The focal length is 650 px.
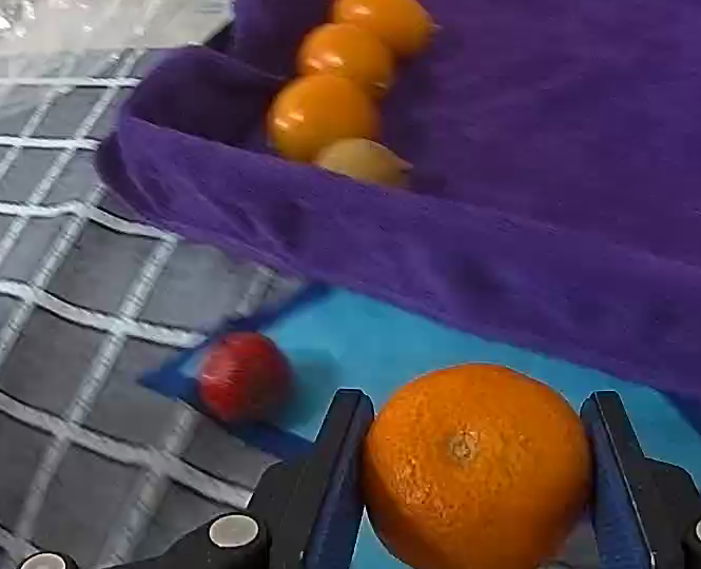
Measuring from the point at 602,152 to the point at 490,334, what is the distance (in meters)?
0.076

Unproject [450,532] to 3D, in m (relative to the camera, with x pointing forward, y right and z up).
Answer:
(0.092, 0.014, -0.037)

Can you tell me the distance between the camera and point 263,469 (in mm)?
159

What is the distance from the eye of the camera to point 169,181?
0.202 m

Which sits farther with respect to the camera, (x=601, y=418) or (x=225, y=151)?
(x=225, y=151)

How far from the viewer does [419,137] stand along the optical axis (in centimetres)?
21.5

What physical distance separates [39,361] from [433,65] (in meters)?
0.180

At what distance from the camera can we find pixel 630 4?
0.805 feet

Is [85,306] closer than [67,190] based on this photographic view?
Yes

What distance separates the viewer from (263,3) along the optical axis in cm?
24.1

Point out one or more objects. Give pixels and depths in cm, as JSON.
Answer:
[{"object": "big orange", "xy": [478, 472], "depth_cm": 9.3}, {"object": "blue star mat", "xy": [359, 338], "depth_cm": 17.6}]

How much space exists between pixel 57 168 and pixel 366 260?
0.553 feet

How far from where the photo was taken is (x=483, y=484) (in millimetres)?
92

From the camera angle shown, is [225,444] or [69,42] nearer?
[225,444]

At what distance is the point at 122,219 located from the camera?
9.07 inches

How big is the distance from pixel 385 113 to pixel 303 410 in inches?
4.50

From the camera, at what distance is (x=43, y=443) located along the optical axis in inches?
6.94

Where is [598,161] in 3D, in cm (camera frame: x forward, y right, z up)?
(19.0, 7.7, 3.8)
